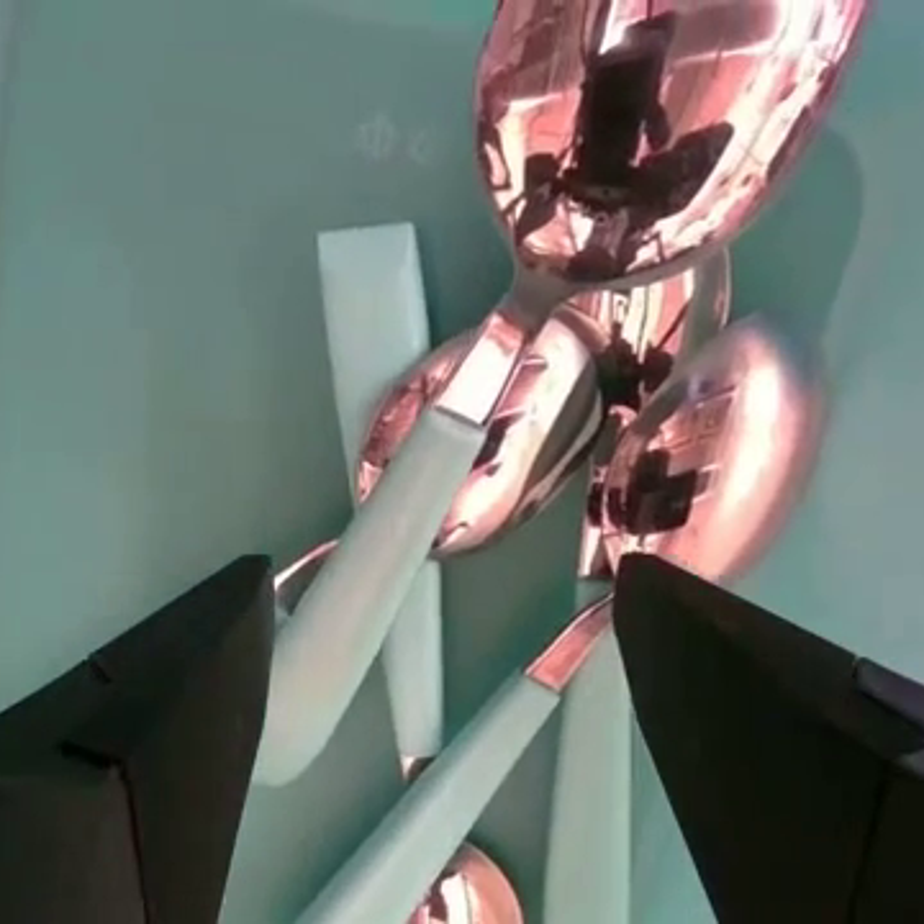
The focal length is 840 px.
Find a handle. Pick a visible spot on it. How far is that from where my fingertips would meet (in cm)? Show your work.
Where the fingertips would meet: at (468, 601), depth ≈ 10.9 cm
Handle: at (393, 868), depth ≈ 18.3 cm
Forward = object depth - fingertip depth = 18.3 - 10.9 = 7.4 cm
Right of the fingertips ≈ -0.9 cm
Down from the fingertips ≈ 7.2 cm
Straight-line distance = sqrt(forward^2 + right^2 + down^2) = sqrt(7.4^2 + (-0.9)^2 + 7.2^2) = 10.4 cm
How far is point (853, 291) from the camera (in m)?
0.161
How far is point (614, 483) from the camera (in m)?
0.159
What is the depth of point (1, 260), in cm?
16.9
